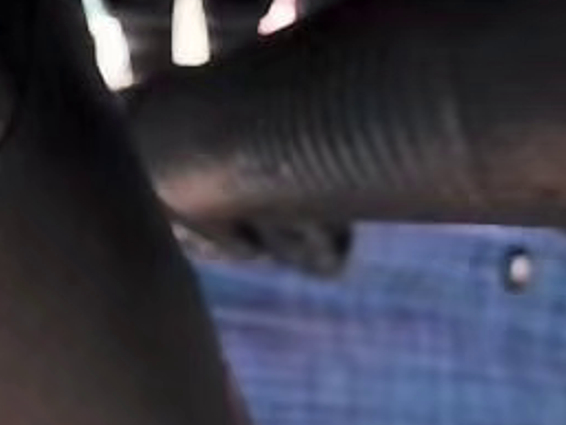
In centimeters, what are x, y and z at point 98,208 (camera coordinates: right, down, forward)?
(-1.7, 0.0, 5.9)

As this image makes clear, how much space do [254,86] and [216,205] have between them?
0.021 metres

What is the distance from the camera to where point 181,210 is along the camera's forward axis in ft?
0.329

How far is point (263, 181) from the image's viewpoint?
86 mm

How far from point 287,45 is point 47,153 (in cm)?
3.8

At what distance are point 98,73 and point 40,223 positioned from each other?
1.7 centimetres

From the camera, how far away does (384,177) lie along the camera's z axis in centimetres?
8.3

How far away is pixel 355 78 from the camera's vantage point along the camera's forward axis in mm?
76

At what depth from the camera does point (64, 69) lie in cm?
5.7

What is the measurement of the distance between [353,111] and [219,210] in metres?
0.028

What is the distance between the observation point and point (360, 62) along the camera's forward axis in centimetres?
7.6

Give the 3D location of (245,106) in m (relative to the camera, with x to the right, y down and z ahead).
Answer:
(-0.005, -0.013, 0.083)

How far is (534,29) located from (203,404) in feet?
0.167

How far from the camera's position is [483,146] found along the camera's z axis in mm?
77

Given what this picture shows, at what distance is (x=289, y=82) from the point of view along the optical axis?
0.080 metres

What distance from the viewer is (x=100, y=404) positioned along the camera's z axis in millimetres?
65

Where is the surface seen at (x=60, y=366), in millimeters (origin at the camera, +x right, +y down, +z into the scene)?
(-21, 15, 61)

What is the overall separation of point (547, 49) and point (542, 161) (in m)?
0.013
